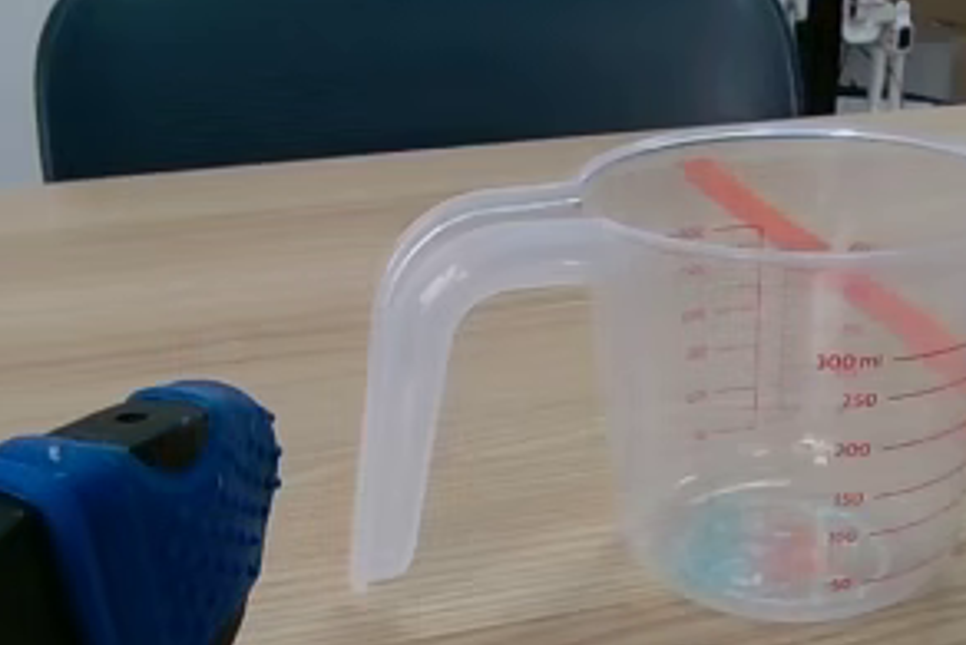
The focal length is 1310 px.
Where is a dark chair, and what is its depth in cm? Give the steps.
Pixel: (418, 44)
Edges: (35, 73), (790, 10)
Size in the image = √((790 − 35)² + (73 − 10)²) = 758 px
Real size ≈ 43.4 cm
Depth = focal length × real size / size in the image = 1310 × 43.4 / 758 = 75.0 cm
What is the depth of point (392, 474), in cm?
26.2
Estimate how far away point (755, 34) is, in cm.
79.0
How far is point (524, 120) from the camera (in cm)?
77.0
